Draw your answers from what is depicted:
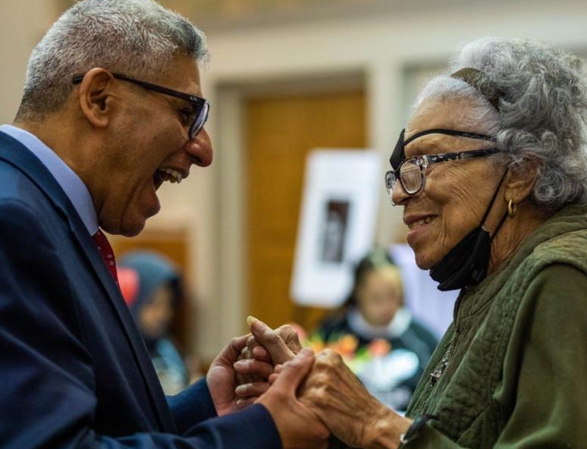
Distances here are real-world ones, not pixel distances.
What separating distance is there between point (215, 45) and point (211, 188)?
1.18 metres

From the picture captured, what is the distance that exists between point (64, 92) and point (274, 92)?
608 cm

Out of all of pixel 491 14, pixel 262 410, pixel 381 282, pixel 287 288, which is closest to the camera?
pixel 262 410

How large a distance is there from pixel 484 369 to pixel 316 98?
6.01 metres

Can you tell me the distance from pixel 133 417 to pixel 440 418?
54cm

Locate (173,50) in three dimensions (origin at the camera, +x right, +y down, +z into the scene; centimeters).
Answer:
(-22, -33, 173)

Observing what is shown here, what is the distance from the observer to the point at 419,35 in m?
6.60

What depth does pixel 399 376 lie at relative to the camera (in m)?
4.30

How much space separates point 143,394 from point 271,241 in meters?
6.21

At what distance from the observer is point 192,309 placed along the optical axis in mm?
7761

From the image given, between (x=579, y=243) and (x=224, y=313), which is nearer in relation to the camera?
(x=579, y=243)

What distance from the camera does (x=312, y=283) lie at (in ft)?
20.8

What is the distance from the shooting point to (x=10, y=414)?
51.6 inches

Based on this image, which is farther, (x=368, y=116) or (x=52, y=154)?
(x=368, y=116)

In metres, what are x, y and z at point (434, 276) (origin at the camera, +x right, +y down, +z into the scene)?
(0.29, 0.11, 1.90)

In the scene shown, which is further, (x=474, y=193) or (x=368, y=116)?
(x=368, y=116)

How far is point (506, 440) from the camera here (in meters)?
1.50

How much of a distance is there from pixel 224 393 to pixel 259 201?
19.1 ft

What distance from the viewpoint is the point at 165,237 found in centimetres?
797

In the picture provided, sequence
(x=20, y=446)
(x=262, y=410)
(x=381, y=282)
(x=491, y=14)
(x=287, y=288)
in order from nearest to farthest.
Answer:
(x=20, y=446), (x=262, y=410), (x=381, y=282), (x=491, y=14), (x=287, y=288)

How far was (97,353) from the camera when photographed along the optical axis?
1506 mm

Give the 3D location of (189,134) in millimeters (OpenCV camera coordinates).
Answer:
(-203, -176, 1812)

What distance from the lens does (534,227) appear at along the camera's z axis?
1.81 metres
